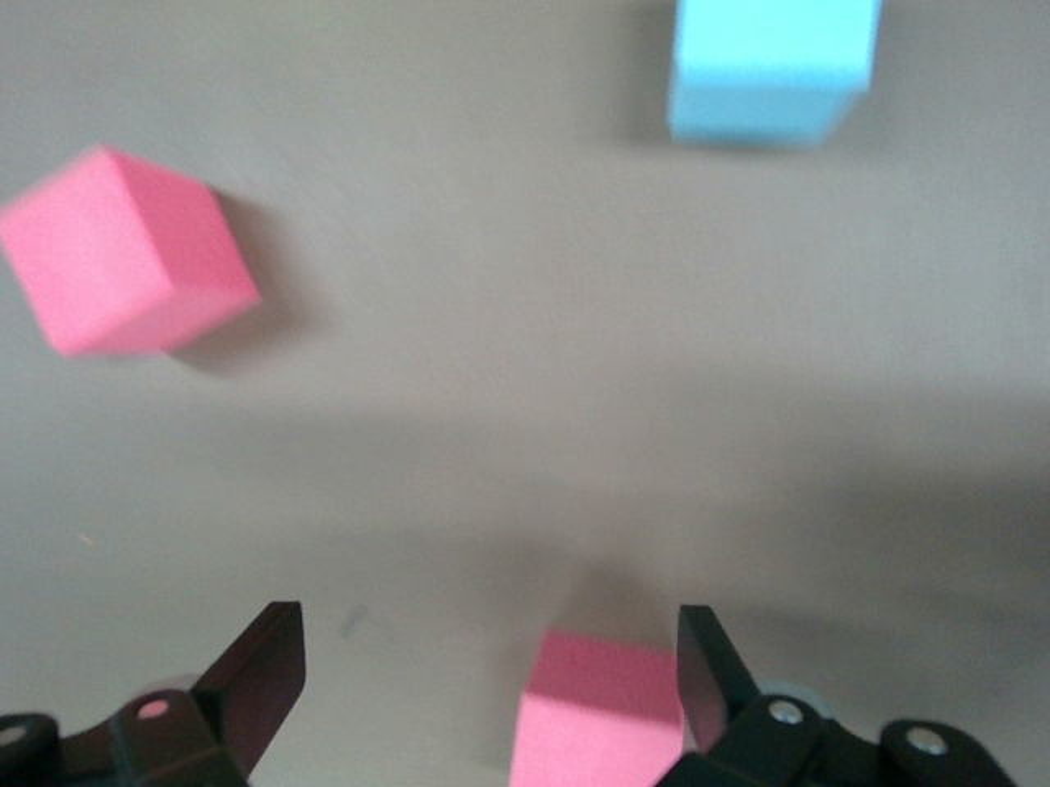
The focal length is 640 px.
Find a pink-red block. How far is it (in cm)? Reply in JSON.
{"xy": [122, 250], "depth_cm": 24.4}
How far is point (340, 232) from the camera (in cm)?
29.0
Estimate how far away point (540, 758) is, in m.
0.234
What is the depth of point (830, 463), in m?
0.262
